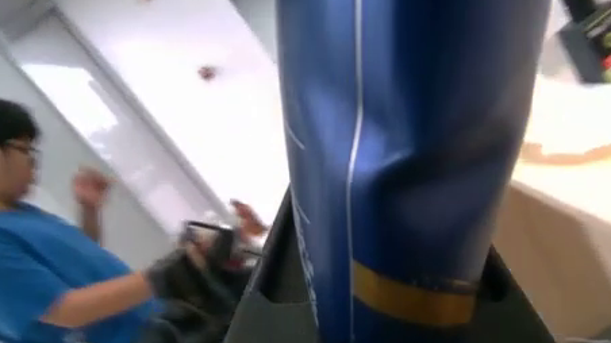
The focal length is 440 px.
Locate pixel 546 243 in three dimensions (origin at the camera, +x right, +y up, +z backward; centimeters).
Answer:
(72.2, -21.7, -126.5)

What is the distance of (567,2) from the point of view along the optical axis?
0.484m

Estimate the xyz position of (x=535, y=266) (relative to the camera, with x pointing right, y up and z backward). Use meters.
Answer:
(0.704, -0.292, -1.290)

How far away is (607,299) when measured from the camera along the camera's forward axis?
1296mm

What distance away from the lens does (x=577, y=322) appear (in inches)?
52.55

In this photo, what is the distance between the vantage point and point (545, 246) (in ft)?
4.160

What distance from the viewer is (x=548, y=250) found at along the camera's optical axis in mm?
1270

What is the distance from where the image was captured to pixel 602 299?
4.274 ft

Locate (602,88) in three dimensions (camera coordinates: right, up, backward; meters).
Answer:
(0.317, 0.089, -0.452)

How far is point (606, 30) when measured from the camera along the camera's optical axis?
0.486 meters

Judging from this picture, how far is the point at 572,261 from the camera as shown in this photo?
4.171 ft

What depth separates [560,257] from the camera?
1.273 m
